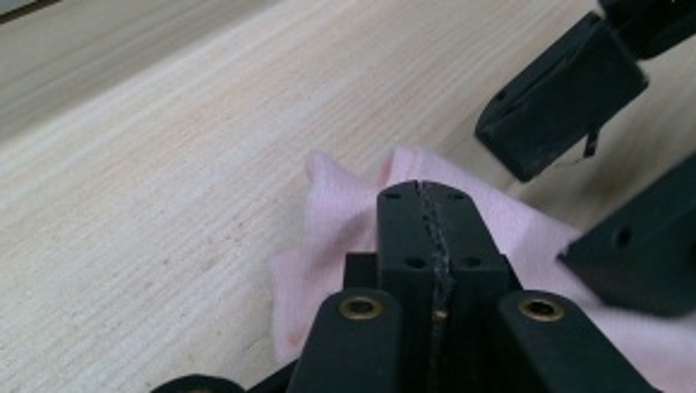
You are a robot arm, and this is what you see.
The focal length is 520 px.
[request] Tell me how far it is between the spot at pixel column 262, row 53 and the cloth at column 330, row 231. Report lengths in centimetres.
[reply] Estimated: 8.4cm.
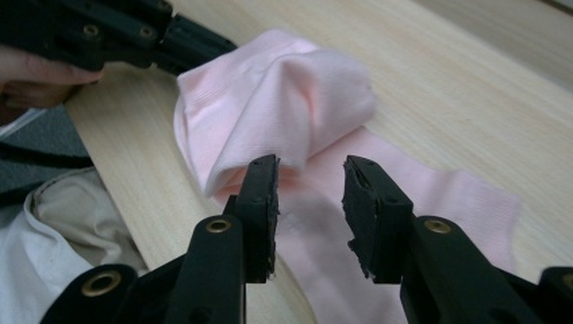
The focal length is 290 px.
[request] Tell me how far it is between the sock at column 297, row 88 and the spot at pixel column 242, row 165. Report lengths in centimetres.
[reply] Estimated: 4.5cm.
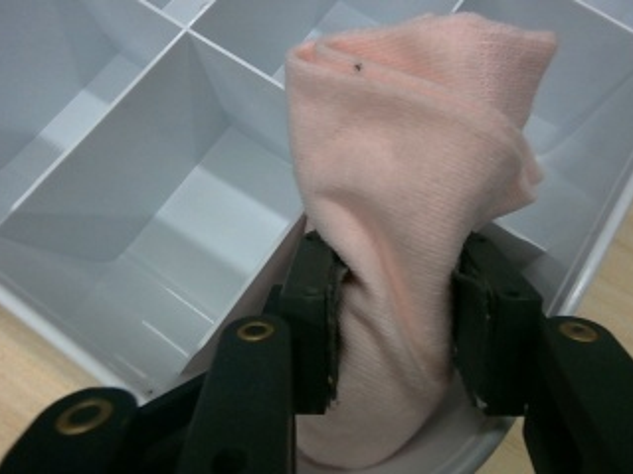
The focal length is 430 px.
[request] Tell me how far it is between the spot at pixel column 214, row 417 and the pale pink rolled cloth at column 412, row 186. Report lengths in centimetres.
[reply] Estimated: 5.1cm.
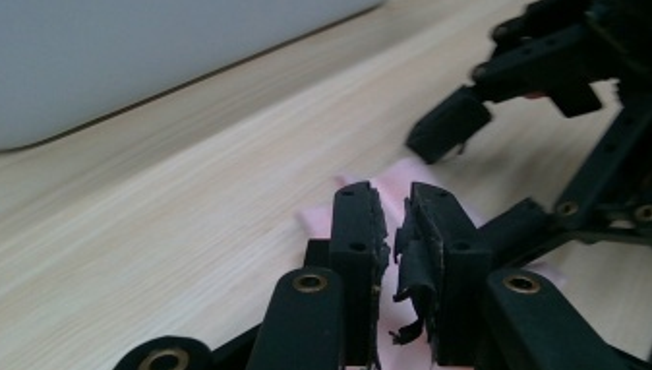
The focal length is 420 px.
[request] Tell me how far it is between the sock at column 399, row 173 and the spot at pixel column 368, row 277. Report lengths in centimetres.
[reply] Estimated: 13.2cm.
